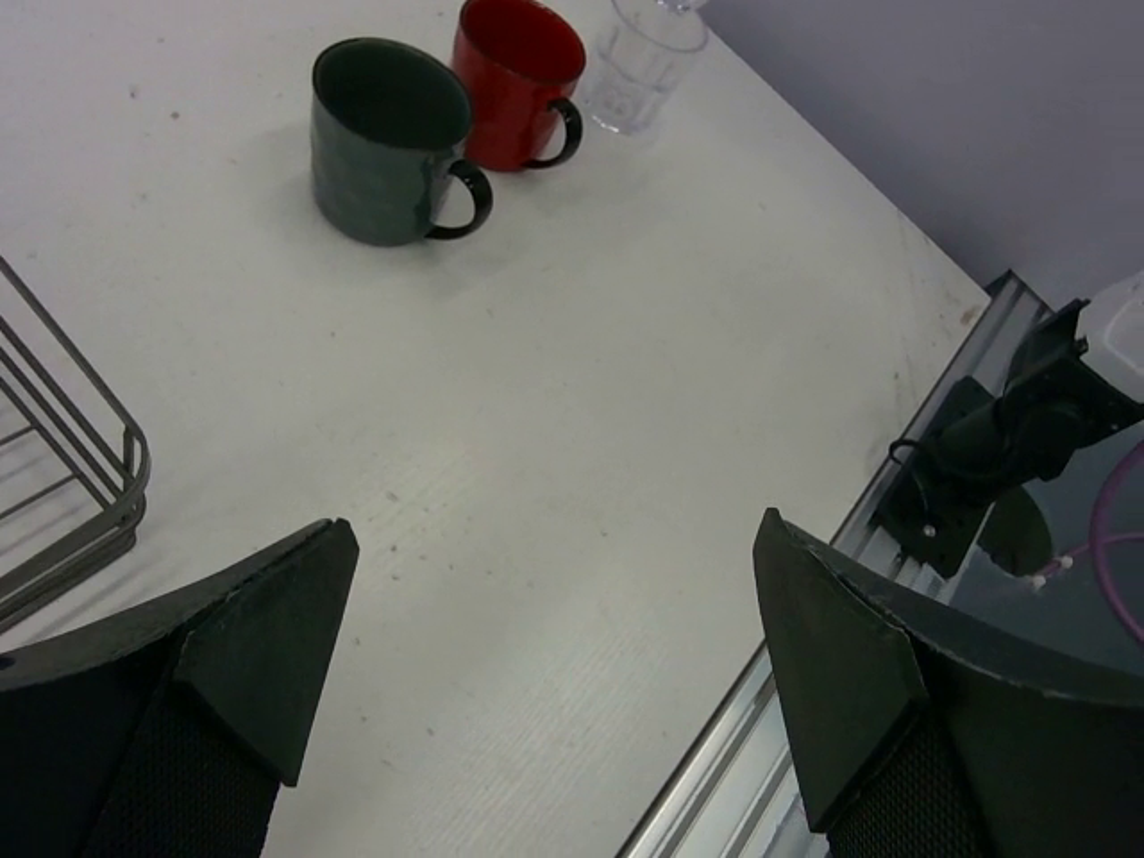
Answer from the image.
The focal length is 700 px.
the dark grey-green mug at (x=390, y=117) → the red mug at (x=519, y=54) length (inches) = 5
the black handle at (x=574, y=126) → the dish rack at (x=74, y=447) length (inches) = 13
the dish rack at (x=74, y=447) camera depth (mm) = 329
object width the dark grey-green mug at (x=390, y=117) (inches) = 4
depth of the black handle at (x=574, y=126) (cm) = 46
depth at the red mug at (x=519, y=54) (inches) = 20
